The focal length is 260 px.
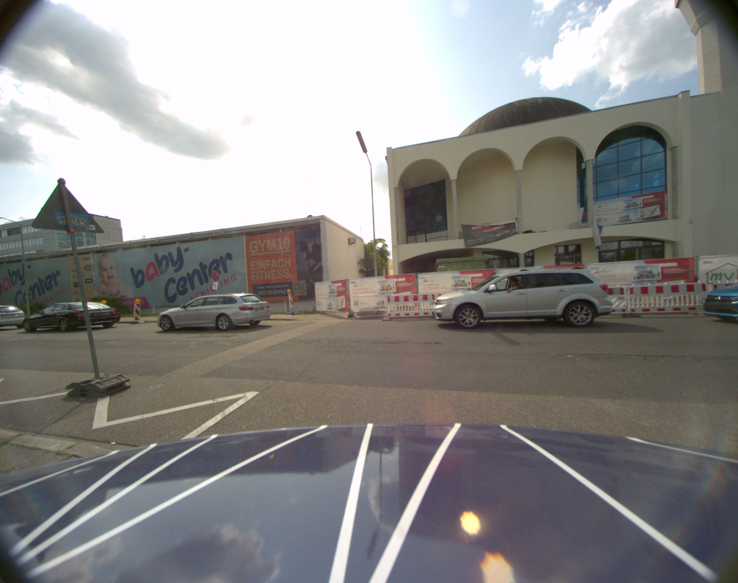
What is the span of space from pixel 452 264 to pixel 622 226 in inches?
523

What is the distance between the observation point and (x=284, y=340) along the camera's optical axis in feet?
26.8

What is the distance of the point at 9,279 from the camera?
1236 inches

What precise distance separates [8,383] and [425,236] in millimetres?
24724

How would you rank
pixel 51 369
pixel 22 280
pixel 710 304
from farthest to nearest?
pixel 22 280 > pixel 710 304 > pixel 51 369

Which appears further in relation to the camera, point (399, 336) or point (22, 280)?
point (22, 280)

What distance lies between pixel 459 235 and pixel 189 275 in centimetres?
2526

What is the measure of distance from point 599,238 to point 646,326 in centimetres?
1175

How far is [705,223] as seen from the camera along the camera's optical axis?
15669mm

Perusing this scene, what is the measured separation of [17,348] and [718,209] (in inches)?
1358

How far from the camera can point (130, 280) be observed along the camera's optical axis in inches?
1045

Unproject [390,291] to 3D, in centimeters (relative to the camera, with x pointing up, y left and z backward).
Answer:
(13, -99, -1281)

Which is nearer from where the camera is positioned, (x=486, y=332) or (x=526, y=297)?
(x=526, y=297)

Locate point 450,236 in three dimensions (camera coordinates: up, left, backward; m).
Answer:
(5.26, -7.29, -23.59)

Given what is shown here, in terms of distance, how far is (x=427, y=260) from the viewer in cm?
2949

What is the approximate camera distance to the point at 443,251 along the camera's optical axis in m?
19.0

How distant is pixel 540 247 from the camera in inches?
687

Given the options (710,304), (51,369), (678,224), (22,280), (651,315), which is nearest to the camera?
(51,369)

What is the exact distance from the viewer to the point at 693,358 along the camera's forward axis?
4671 mm

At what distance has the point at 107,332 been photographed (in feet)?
41.8

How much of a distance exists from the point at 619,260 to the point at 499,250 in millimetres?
7910

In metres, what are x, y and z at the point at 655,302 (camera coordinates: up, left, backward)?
(-0.32, -11.20, -10.20)

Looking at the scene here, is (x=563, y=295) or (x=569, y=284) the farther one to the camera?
(x=569, y=284)
